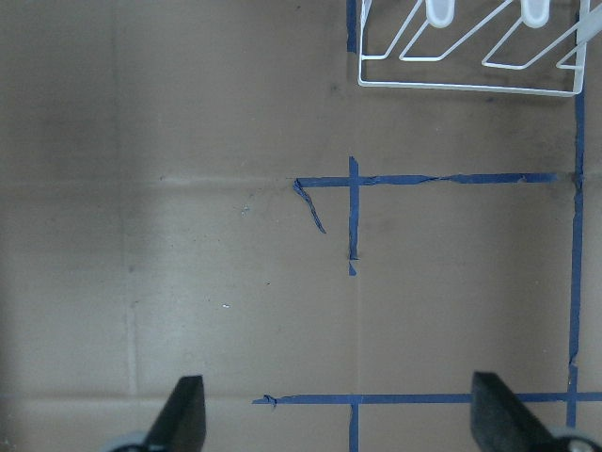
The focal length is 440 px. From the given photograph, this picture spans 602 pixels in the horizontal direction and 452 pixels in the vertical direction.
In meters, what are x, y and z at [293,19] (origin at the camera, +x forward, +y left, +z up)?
(0.457, 0.009, 0.216)

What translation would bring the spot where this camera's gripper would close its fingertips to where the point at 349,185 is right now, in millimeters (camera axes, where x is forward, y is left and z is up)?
(308, -38, 100)

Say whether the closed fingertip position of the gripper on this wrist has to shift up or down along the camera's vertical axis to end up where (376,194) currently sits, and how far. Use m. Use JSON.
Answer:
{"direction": "up", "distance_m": 0.091}

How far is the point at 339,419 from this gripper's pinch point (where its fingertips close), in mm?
363

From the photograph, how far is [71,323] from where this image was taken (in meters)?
0.486

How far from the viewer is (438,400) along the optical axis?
48.1 centimetres

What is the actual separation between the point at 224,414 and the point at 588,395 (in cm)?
40.2

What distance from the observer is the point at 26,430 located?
49.6cm

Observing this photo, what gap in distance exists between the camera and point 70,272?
481 millimetres

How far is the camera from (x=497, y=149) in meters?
0.462

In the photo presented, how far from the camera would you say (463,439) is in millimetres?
484

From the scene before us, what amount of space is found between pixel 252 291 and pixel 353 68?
10.28 inches

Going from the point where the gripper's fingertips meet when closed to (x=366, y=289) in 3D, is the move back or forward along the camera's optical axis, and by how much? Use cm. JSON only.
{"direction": "forward", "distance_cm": 31.5}

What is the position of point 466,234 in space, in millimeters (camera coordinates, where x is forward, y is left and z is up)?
(469, -175, -9)

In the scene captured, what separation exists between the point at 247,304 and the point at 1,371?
292 millimetres

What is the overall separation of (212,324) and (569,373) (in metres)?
0.395

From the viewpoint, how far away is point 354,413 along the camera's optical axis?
48.5 cm

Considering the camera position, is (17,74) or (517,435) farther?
(17,74)

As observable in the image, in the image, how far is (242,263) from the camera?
1.564ft

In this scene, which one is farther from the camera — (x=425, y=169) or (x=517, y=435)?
(x=425, y=169)

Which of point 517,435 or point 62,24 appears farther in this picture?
point 62,24

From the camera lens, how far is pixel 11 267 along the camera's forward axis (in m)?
0.483

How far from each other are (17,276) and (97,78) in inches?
9.24

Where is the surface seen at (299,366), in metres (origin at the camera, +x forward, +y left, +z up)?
(0.483, 0.004, -0.155)

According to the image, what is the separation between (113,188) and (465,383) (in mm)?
439
